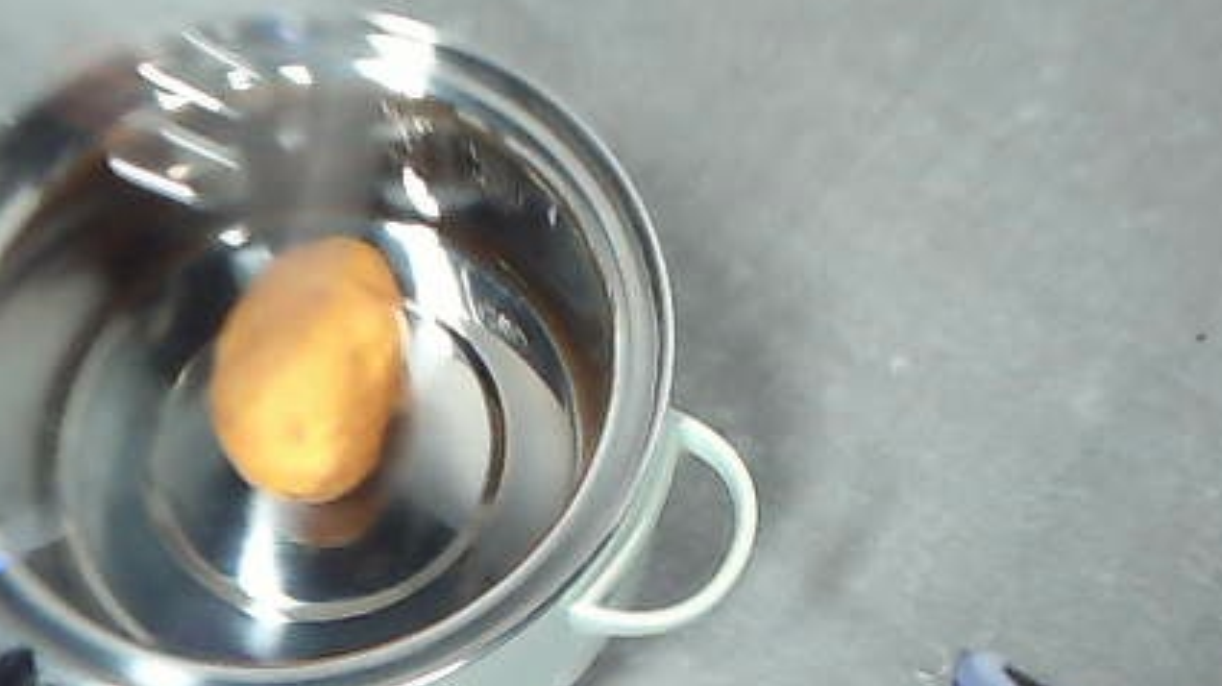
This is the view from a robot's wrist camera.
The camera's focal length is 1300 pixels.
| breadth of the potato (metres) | 0.06 |
